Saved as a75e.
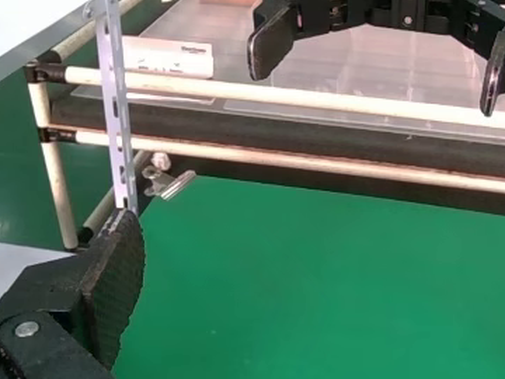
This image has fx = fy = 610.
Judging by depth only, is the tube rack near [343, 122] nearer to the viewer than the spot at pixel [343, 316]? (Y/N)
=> N
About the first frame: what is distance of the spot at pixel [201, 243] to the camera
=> about 0.729 m
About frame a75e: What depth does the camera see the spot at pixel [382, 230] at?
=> about 0.749 m
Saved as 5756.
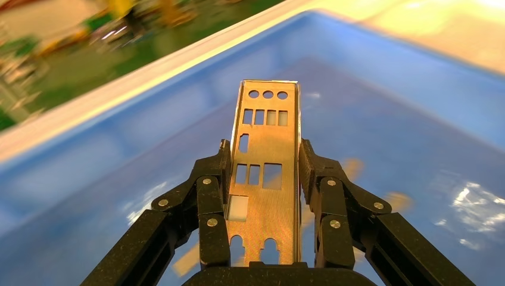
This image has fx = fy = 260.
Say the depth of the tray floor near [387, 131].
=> about 0.310 m
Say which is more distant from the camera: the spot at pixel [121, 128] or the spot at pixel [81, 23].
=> the spot at pixel [81, 23]
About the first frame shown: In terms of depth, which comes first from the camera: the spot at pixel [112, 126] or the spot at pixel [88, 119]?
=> the spot at pixel [112, 126]
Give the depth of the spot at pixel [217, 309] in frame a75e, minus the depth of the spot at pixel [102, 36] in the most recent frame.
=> -1.267 m
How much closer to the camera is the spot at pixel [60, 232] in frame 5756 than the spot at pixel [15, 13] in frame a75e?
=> 0.307 m
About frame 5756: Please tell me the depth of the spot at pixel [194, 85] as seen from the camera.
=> about 0.330 m
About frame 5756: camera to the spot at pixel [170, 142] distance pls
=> about 0.343 m
